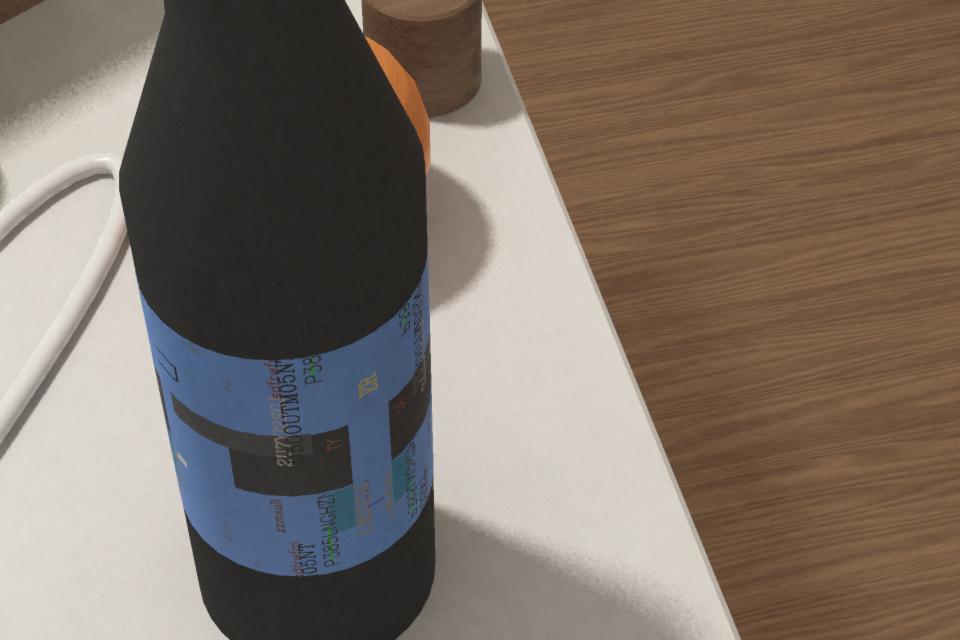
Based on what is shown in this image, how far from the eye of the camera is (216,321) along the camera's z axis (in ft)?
1.123

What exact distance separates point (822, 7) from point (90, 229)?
5.431 ft

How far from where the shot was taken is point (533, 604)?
44.6 centimetres

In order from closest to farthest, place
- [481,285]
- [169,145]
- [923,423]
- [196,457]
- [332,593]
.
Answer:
[169,145] → [196,457] → [332,593] → [481,285] → [923,423]

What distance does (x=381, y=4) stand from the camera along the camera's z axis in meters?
0.541

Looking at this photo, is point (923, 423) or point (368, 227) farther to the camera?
point (923, 423)

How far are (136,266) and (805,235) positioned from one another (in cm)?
152.5

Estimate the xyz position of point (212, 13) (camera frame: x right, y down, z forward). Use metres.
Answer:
(-0.046, -0.052, 0.304)

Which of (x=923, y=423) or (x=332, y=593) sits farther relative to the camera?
(x=923, y=423)

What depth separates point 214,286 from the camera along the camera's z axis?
1.098 feet

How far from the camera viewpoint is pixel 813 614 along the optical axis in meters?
1.522

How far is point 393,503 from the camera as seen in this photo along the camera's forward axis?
0.399 metres

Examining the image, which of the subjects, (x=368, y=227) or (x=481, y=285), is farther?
(x=481, y=285)

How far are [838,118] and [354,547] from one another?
1620 millimetres

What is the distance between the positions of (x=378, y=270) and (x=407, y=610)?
0.404 ft

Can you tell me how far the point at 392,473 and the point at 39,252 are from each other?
18.3 cm

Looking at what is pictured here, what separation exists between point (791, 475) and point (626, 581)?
3.928 ft

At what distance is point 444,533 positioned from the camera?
0.461 m

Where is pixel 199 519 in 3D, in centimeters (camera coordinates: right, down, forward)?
(-6.4, 4.5, 40.5)

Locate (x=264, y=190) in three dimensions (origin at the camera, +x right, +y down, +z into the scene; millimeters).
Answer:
(-39, -23, 323)

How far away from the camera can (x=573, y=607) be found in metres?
0.446

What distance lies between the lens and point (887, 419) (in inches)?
65.52

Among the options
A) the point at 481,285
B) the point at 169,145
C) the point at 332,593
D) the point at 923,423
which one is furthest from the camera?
the point at 923,423
